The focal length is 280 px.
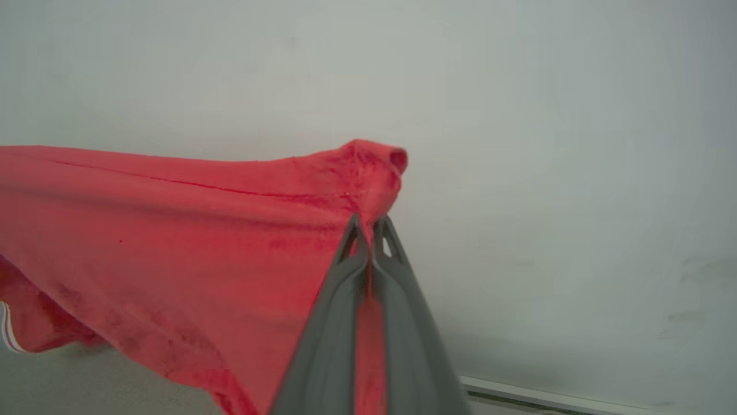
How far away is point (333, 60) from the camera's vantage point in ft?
0.759

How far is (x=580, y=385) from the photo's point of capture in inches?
16.57

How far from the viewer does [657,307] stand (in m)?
0.321

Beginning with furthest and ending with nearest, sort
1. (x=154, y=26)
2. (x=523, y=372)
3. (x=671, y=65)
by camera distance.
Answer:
(x=523, y=372) → (x=154, y=26) → (x=671, y=65)

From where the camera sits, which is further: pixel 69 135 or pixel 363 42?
pixel 69 135

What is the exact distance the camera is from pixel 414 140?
0.257 m

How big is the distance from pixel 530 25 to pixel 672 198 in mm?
208

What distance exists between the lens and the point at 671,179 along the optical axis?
9.17 inches

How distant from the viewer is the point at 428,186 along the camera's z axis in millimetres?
282

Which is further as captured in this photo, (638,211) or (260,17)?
(638,211)

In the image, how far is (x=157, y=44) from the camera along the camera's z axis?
0.248m

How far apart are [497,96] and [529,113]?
0.100ft

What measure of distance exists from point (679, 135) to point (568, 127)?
0.287ft

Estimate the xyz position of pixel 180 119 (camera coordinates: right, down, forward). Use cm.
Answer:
(-19.4, -8.7, 28.8)

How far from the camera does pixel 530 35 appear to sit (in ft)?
0.648

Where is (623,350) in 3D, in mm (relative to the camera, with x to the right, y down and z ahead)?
(356, 205, 370)

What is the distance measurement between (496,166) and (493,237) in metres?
0.087

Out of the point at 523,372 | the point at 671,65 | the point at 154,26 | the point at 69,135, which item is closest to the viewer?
the point at 671,65

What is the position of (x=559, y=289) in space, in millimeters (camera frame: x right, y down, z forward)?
(232, 104, 331)

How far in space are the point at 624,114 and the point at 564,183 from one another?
69 mm

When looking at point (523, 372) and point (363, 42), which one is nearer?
point (363, 42)

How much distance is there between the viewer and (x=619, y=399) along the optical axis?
0.408 meters

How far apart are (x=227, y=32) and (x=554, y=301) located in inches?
17.92
